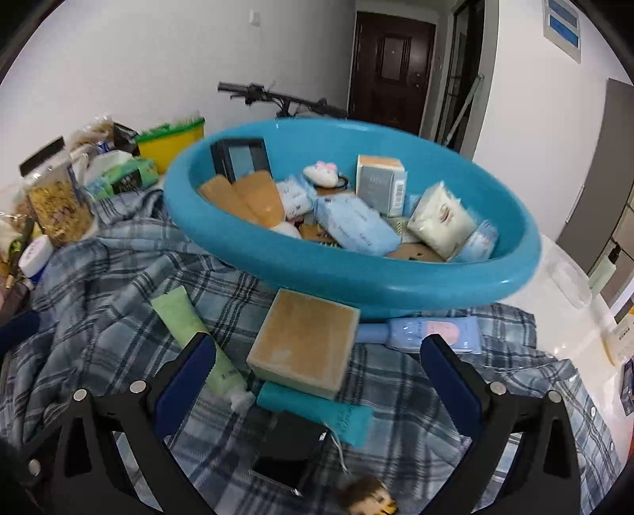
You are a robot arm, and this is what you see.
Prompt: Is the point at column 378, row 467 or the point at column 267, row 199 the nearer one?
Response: Looks like the point at column 378, row 467.

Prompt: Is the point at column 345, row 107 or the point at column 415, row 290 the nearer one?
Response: Looks like the point at column 415, row 290.

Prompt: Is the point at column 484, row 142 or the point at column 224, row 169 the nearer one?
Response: Looks like the point at column 224, row 169.

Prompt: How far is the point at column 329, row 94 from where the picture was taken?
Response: I'd estimate 229.9 cm.

